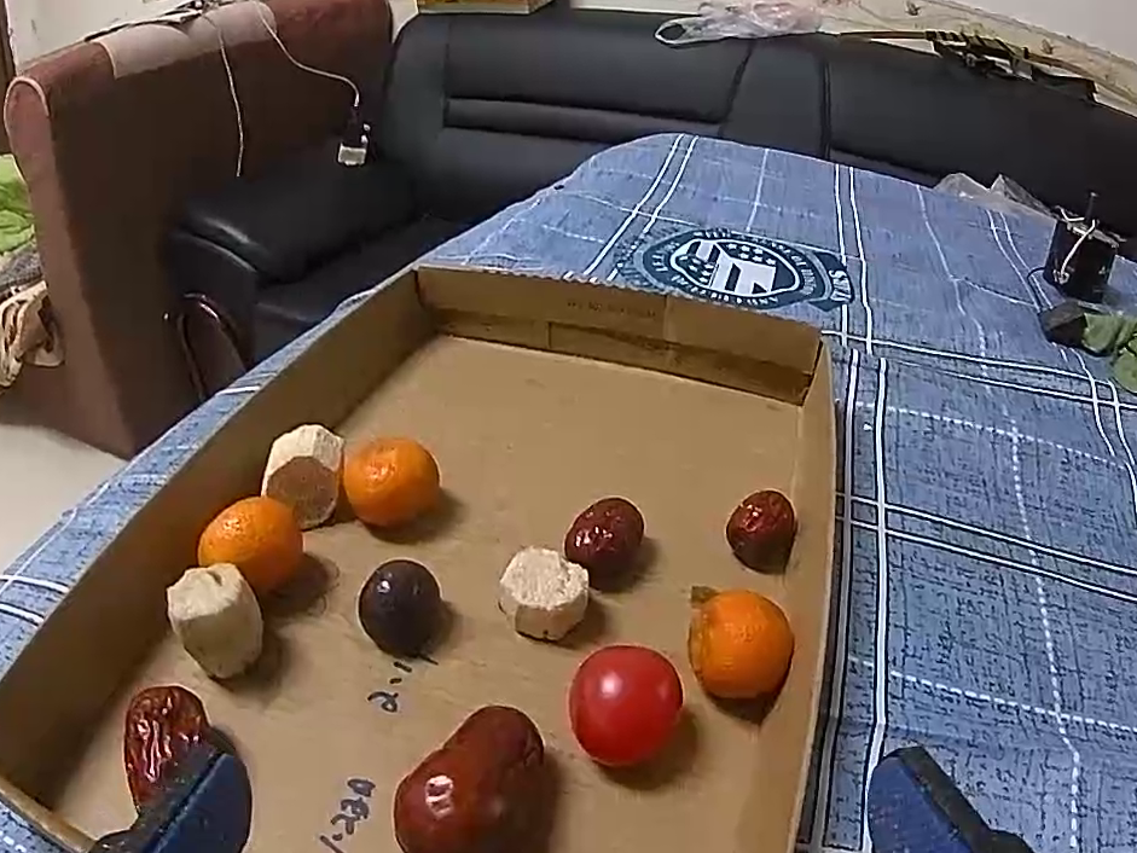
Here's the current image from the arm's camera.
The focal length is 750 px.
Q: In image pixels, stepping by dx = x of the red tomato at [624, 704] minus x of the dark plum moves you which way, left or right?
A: right
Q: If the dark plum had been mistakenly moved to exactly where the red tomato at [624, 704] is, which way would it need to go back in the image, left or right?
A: left
